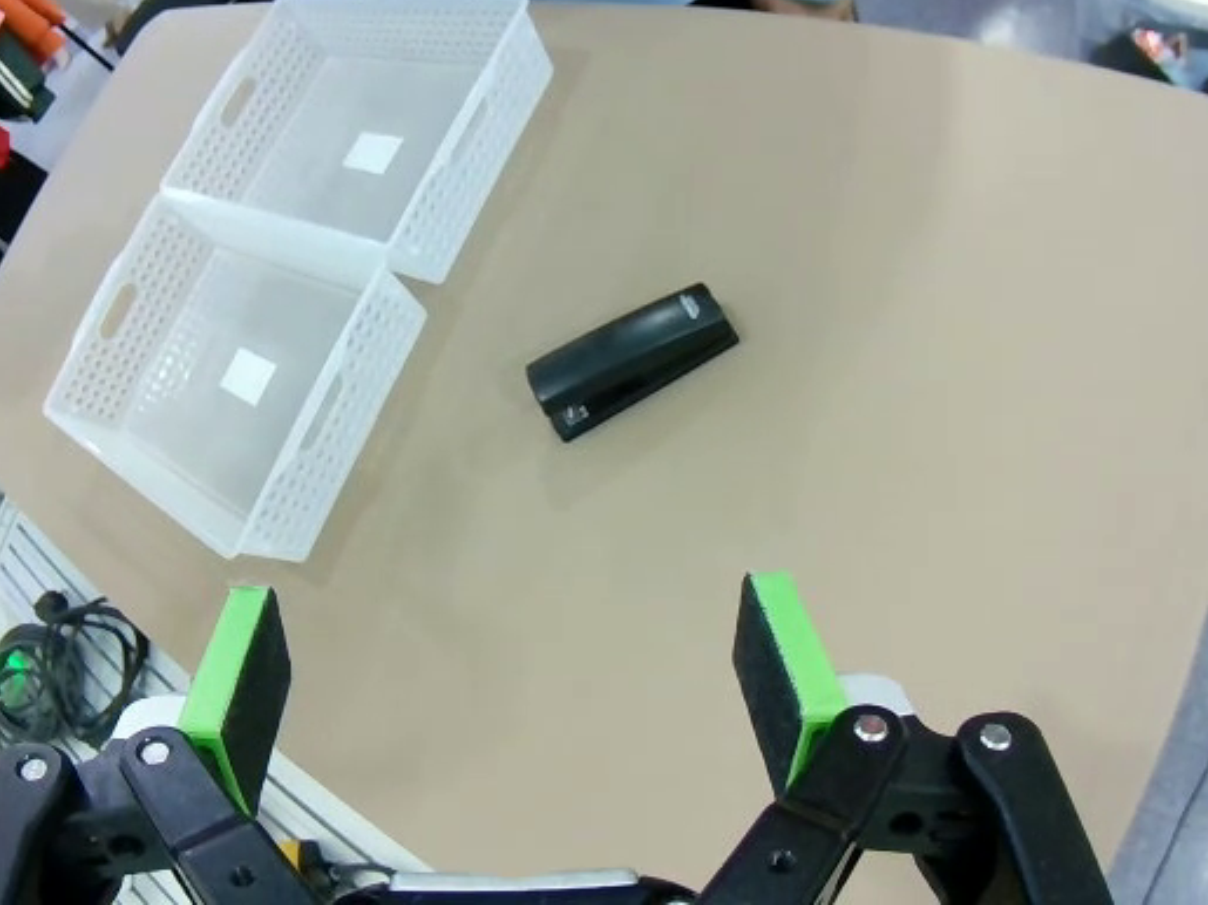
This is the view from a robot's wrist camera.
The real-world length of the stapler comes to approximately 0.11 m.
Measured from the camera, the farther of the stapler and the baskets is the baskets.
